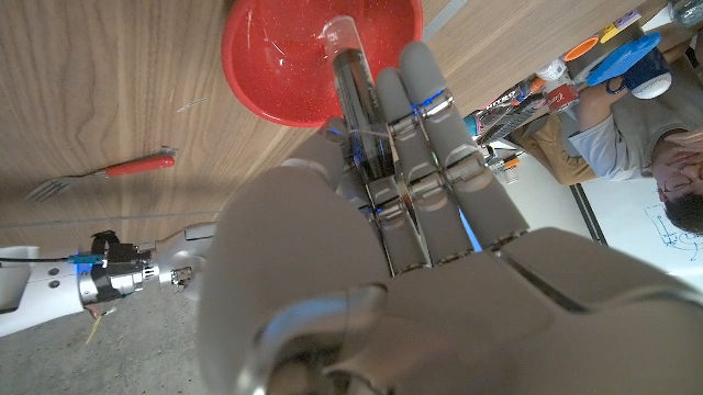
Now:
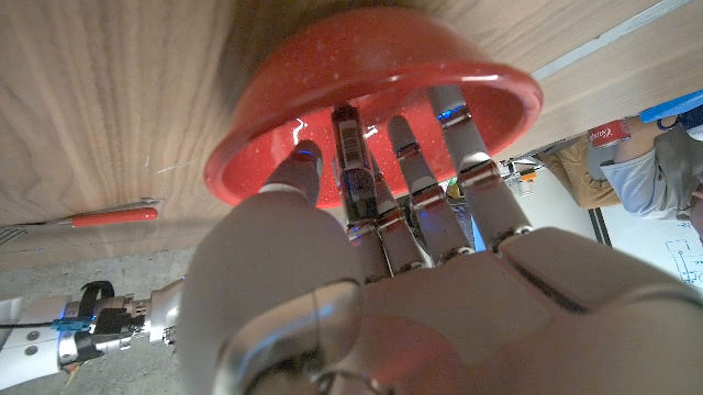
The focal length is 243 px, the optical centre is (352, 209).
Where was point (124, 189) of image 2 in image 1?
[150, 132]
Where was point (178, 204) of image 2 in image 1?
[189, 159]
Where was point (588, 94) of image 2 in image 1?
[502, 34]
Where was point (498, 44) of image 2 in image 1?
out of view
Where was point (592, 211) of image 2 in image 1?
[573, 186]
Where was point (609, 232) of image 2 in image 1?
[591, 206]
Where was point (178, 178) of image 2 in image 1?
[192, 120]
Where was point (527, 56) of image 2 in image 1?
out of view
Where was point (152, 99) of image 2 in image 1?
[182, 26]
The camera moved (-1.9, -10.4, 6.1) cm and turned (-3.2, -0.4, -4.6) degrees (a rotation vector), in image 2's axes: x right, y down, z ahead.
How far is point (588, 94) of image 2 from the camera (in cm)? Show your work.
In image 1: (502, 34)
Lens distortion: small, but non-square pixels can throw off triangulation
Depth ~ 23.4 cm
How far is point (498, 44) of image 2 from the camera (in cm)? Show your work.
In image 1: out of view, so can't triangulate
Depth ~ 14.1 cm
